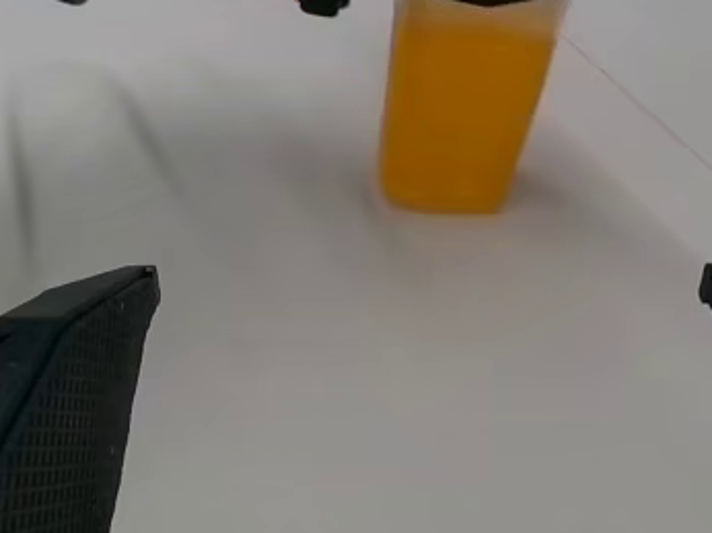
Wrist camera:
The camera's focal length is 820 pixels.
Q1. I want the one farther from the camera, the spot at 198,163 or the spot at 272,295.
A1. The spot at 198,163 is the more distant one.

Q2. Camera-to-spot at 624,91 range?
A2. Looks like 409 millimetres.

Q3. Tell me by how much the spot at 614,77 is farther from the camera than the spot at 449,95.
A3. It's 121 millimetres farther away.

